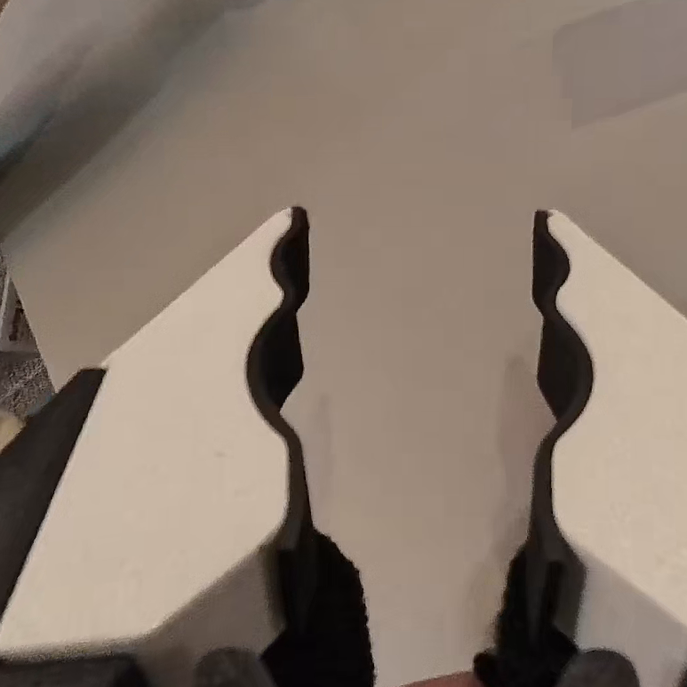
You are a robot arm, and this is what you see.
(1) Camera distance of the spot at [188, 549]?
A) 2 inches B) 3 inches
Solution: B
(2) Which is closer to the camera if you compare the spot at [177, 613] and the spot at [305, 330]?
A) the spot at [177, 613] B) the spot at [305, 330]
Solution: A
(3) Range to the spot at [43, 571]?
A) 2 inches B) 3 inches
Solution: B
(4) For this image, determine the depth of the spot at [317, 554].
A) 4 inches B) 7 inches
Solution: B
